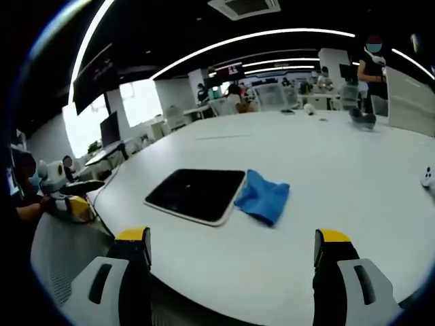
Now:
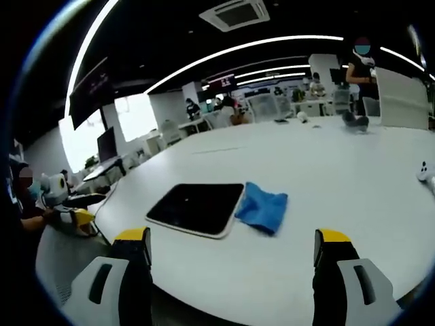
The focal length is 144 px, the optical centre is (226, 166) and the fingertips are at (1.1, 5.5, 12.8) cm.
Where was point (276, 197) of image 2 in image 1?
[278, 187]
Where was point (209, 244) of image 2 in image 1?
[207, 232]
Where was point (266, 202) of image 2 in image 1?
[268, 192]
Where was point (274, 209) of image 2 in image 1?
[275, 199]
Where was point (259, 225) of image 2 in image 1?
[258, 215]
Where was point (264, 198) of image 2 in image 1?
[266, 188]
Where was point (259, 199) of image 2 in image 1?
[260, 188]
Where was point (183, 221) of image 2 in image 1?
[182, 207]
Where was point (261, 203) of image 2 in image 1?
[263, 192]
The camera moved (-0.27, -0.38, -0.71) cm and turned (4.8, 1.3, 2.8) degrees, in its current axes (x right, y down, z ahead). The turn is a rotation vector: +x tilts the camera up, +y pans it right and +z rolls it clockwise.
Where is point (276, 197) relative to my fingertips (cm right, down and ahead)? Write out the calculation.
Match in image 1: (278, 187)
Lens distortion: small
With the camera's turn undone = (278, 187) rotated by (-4.8, -1.3, -2.8) degrees = (276, 197)
Disparity in x = 276 - 276 = 0 px, too small to triangulate
Depth ≈ 24.7 cm
Right of the camera ≈ 9.1 cm
Down from the camera ≈ 5.7 cm
Offset = (right, down, depth) - fingertips = (9.1, 5.7, 24.7) - (1.1, 5.5, 12.8) = (8.0, 0.2, 11.9) cm
Would the fingertips close on that exact spot? no
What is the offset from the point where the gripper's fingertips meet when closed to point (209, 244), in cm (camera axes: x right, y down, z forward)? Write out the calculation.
Match in image 1: (207, 232)
Lens distortion: too large to triangulate
Depth ≈ 21.2 cm
Right of the camera ≈ -2.8 cm
Down from the camera ≈ 13.1 cm
Offset = (right, down, depth) - fingertips = (-2.8, 13.1, 21.2) - (1.1, 5.5, 12.8) = (-3.9, 7.6, 8.4) cm
Would the fingertips close on that exact spot? no
